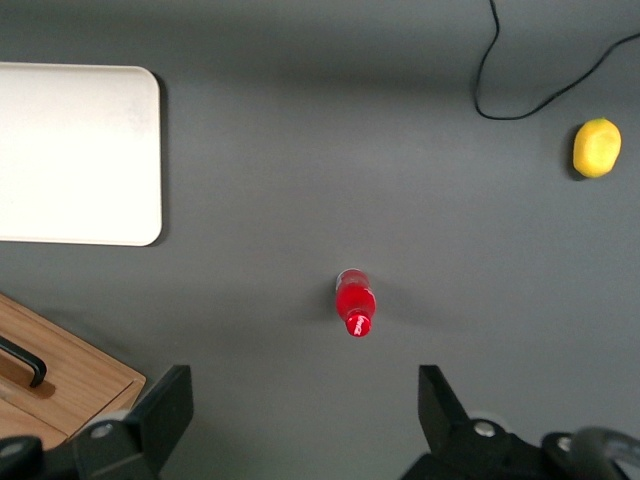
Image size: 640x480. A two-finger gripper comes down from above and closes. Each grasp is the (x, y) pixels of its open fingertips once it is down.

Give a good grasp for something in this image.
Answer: [[584, 179], [590, 117]]

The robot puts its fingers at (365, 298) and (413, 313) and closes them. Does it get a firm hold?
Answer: No

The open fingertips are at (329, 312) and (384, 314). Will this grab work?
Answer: Yes

